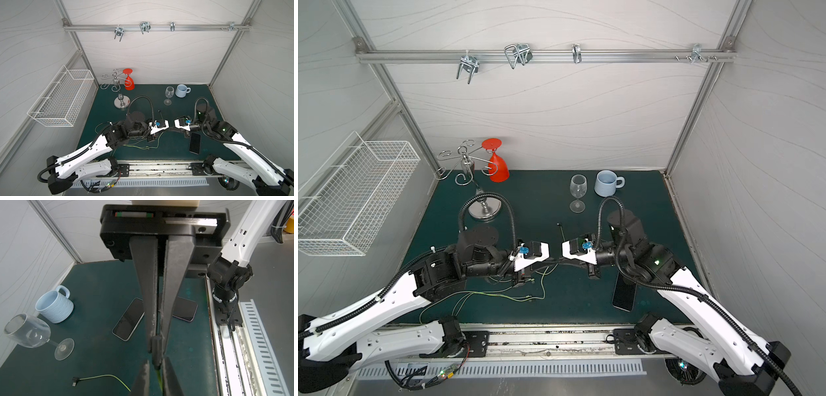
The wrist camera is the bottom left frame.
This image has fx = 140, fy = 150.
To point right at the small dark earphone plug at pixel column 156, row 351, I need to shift 0.1 cm right and 1.0 cm up.
